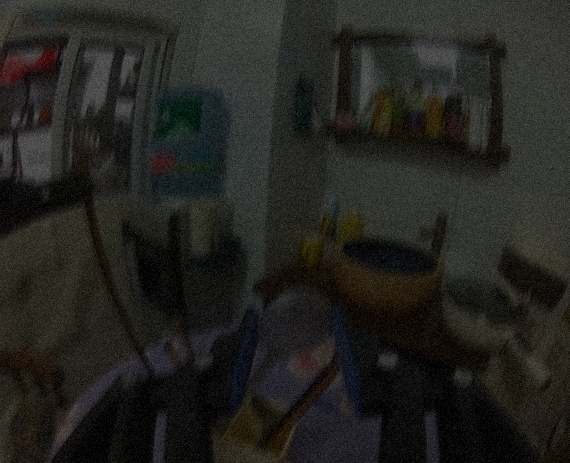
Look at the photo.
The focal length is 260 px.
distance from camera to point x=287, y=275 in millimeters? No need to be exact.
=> It's 950 millimetres away.
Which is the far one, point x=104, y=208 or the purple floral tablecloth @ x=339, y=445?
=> Point x=104, y=208 lies farther out.
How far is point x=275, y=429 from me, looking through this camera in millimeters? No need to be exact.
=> I'd say 225 millimetres.
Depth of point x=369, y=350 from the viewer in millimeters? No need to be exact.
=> Estimated at 79 millimetres.
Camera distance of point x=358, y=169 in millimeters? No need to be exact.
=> It's roughly 1069 millimetres from the lens.
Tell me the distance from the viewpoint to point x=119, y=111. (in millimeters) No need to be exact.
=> Close to 861 millimetres.
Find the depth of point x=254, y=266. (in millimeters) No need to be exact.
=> It's about 957 millimetres away.
